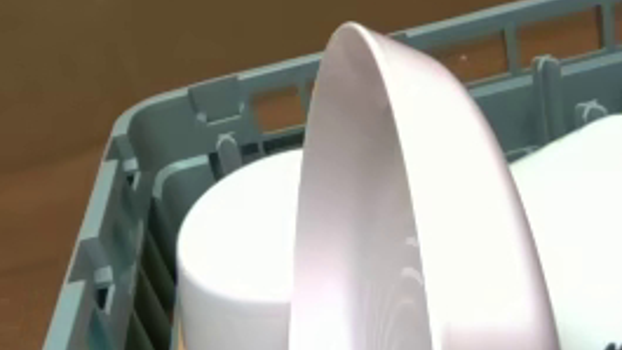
Prompt: Depth of pixel [142, 196] from the viewer? Report lengths in metres. No need to be exact. Return JSON.
Response: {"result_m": 0.39}

Prompt: Could you check which is nearer to the camera, pixel [97, 238] or pixel [576, 92]? Return JSON.
Response: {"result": "pixel [97, 238]"}

Prompt: Work out how far pixel [85, 245] is from the camera's viewpoint. Report lengths in metres. No need to be exact. Return JSON.
Response: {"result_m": 0.31}

Prompt: At what distance from the camera does pixel [15, 125] appear? Report lengths in metres. No need to be exact. Return JSON.
Response: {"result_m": 0.63}

